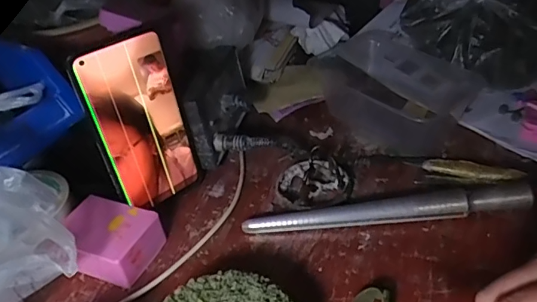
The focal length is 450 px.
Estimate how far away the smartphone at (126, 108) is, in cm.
37.4
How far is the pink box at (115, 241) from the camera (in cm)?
36.2
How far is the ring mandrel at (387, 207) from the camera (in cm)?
38.6
